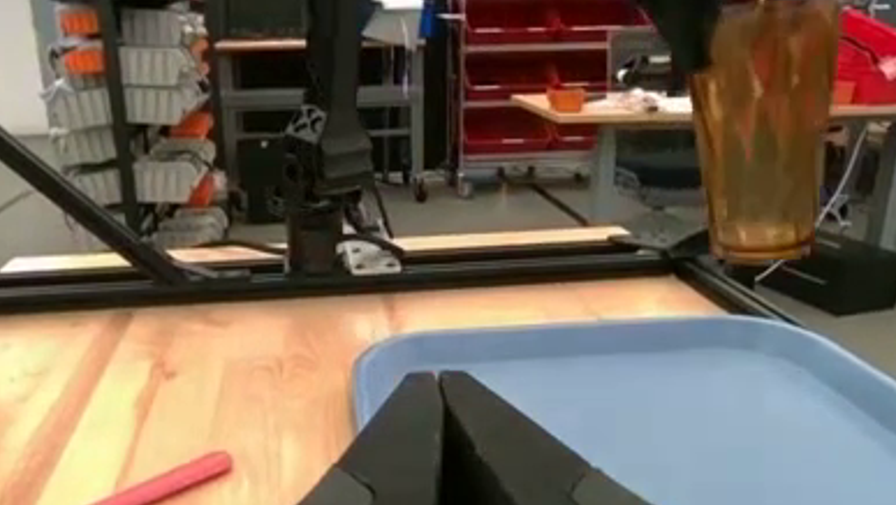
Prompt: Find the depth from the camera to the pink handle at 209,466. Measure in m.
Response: 0.437m

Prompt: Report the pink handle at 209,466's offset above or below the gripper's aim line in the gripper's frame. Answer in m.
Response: 0.204m down

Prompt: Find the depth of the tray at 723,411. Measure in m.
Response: 0.484m

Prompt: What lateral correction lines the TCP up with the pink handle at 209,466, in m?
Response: 0.099m to the left

